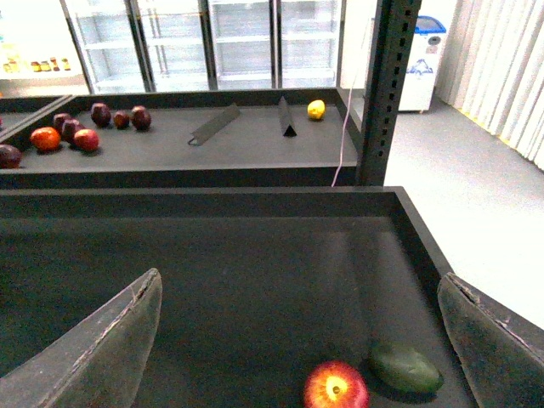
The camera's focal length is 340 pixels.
**Question:** Gripper vs the dark green fruit in the camera picture: move up or move down to point straight at it?
**Answer:** Down

**Question:** Left of the end effector or right of it, where's the dark green fruit?
**Answer:** Right

**Question:** How far must the end effector move forward until its tips are level with the dark green fruit?
**Answer:** Approx. 206mm

**Question:** Say the move that gets the fingers lined up with the apple.
**Answer:** Right: 69mm, then down: 322mm

**Question:** How far away along the pointing direction is the apple from the gripper fingertips?
**Answer:** Approx. 168mm

